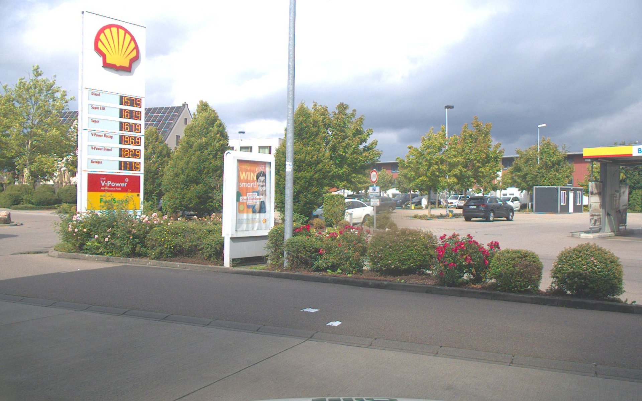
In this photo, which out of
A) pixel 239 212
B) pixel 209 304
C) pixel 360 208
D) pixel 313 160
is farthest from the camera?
pixel 360 208

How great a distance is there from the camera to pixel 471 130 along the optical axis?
4275cm

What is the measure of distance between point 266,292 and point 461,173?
34804 millimetres

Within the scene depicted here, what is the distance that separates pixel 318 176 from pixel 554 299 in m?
18.8

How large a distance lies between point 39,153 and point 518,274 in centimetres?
6381

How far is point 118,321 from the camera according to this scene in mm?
7208

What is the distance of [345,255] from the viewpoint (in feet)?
35.5

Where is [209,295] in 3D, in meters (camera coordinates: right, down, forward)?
(-1.95, 1.56, 9.03)

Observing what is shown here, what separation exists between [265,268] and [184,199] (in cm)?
2190

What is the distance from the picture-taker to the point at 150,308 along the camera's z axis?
7969 millimetres

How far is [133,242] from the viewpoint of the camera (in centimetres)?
1402

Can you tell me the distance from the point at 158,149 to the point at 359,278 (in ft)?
101

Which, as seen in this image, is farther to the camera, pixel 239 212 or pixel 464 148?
pixel 464 148

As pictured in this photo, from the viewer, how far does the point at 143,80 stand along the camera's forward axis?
1797 cm

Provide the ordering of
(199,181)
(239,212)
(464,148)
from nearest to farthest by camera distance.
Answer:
(239,212) < (199,181) < (464,148)

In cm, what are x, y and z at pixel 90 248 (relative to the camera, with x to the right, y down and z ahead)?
(-642, 133, 1469)

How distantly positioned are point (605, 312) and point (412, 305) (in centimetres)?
272

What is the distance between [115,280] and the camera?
10673mm

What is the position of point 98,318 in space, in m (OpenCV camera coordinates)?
(-3.12, 1.58, 7.40)

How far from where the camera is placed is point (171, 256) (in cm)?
1343

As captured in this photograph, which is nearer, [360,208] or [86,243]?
[86,243]

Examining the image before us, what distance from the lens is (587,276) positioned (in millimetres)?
8317

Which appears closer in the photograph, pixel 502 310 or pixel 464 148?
pixel 502 310
